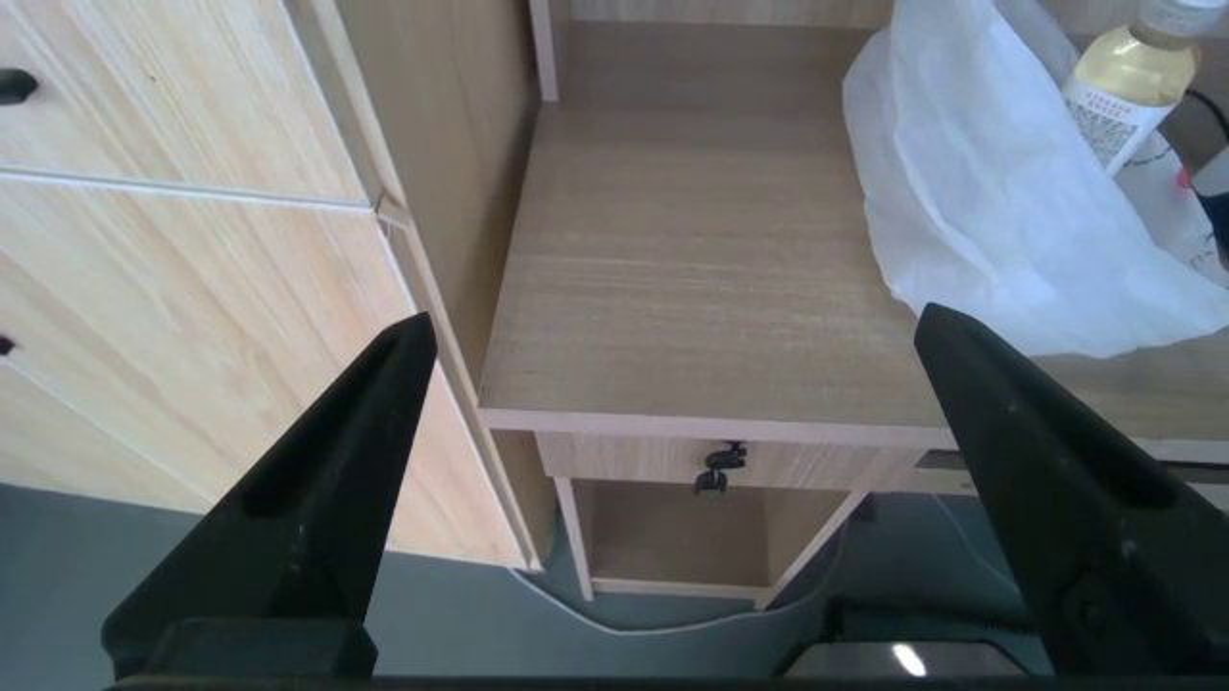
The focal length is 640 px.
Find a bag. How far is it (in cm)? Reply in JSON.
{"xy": [999, 192], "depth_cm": 38.4}
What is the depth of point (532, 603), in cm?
101.0
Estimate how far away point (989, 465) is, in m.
0.10
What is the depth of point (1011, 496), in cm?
9.5
